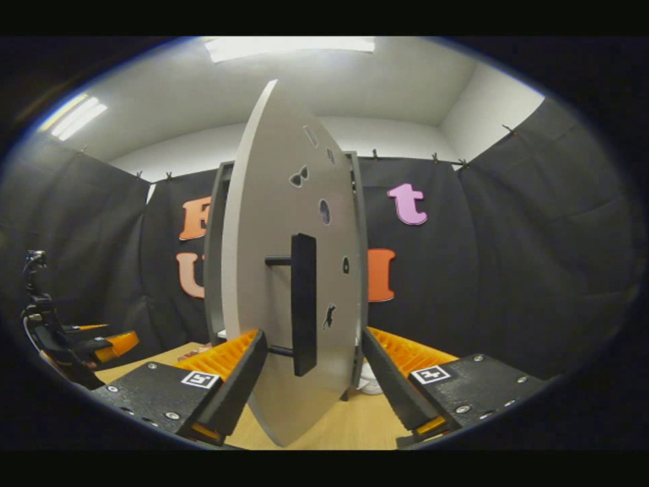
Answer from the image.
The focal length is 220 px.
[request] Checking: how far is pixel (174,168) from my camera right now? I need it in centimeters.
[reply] about 152.0 cm
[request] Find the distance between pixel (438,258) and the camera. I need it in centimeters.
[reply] about 91.4 cm
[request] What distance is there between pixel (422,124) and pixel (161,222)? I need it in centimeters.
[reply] about 267.0 cm
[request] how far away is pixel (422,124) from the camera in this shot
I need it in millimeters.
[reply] about 1889 mm
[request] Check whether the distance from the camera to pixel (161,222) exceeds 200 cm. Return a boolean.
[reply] false
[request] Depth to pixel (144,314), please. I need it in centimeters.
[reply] about 88.5 cm
